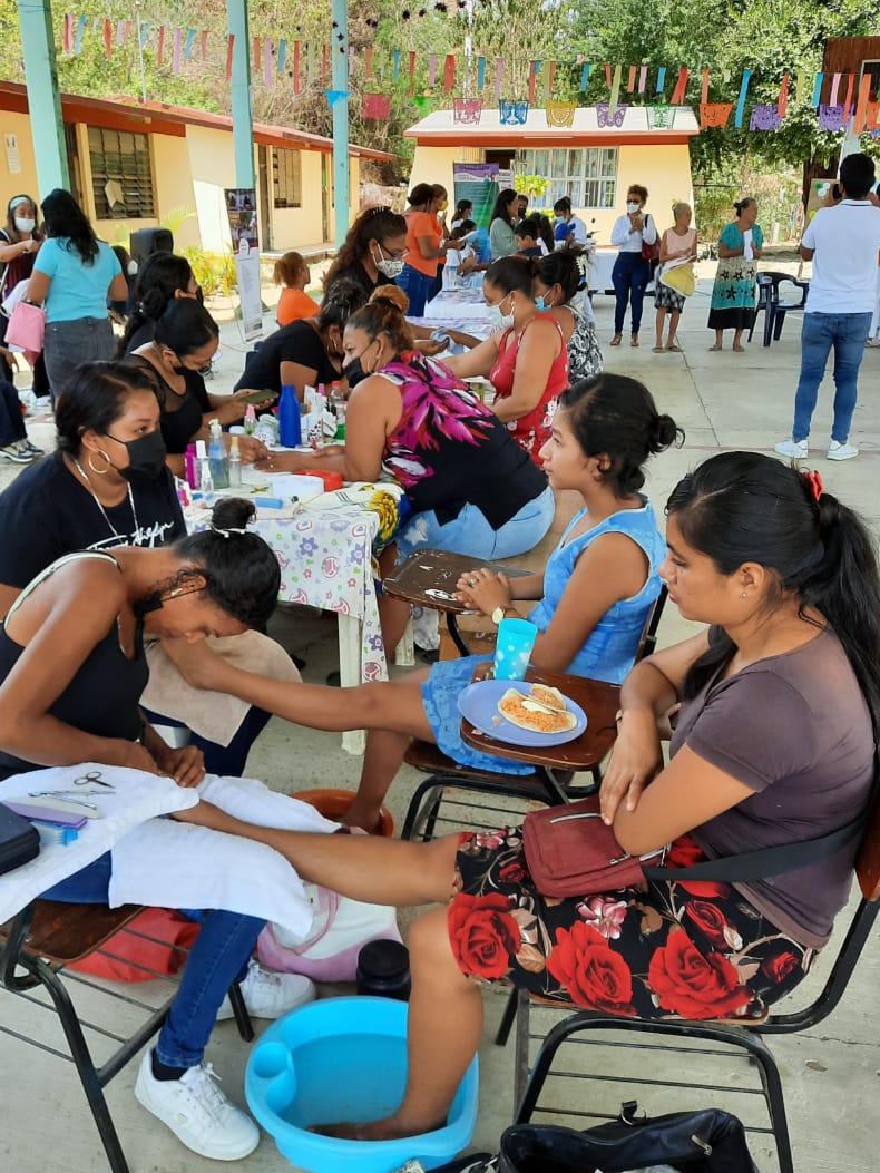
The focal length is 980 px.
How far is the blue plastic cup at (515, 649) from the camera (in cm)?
225.2
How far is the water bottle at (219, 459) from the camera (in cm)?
338.3
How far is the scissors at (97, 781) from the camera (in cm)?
172.2
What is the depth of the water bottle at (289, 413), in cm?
383.2
